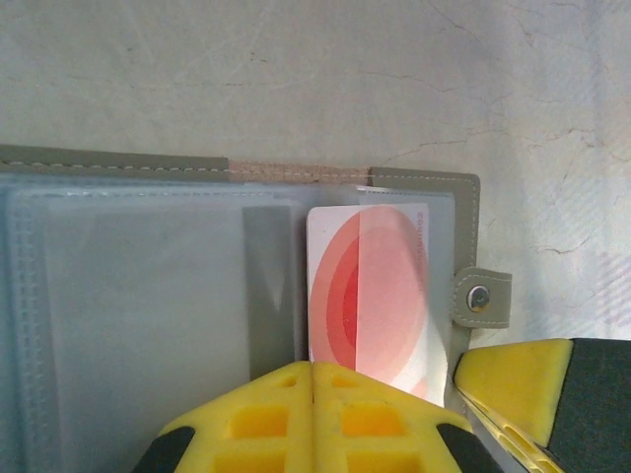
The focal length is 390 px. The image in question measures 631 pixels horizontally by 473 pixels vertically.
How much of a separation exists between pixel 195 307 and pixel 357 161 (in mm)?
65

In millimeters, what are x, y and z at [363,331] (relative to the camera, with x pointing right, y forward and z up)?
(15, 109, -26)

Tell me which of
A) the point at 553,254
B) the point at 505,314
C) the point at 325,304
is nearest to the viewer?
the point at 325,304

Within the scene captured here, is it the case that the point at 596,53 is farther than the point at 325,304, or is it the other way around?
the point at 596,53

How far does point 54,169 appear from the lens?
0.235ft

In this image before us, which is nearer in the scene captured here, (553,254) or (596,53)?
(553,254)

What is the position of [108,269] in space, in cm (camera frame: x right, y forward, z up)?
(-3.8, 7.3, -0.6)

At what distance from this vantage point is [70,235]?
0.070 metres

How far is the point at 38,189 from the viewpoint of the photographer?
6.9 centimetres

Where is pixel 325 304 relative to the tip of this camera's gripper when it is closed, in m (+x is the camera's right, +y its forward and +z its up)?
(0.003, 0.008, 0.018)

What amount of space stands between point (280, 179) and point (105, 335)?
0.178 feet

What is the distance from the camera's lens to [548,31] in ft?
0.632

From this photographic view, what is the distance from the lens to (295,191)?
10.2 centimetres

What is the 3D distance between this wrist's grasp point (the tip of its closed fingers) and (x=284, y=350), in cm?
1.1

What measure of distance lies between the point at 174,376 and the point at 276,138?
0.062m

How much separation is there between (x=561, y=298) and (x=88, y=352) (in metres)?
0.234

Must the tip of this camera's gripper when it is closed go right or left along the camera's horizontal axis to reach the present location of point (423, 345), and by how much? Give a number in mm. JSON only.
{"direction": "right", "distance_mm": 36}

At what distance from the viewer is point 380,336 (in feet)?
0.371

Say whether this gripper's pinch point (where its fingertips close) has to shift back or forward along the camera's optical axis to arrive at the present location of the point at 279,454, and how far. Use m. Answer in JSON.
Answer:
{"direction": "back", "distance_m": 0.036}

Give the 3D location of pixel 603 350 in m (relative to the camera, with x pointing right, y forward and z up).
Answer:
(0.091, 0.119, -0.035)

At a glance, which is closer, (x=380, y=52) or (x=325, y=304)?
(x=325, y=304)

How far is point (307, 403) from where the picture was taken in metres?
0.070

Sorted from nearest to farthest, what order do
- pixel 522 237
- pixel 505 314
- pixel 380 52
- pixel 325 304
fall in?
pixel 325 304 < pixel 380 52 < pixel 505 314 < pixel 522 237

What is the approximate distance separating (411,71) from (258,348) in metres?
0.103

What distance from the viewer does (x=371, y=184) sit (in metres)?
0.121

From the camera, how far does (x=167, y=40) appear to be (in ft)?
0.272
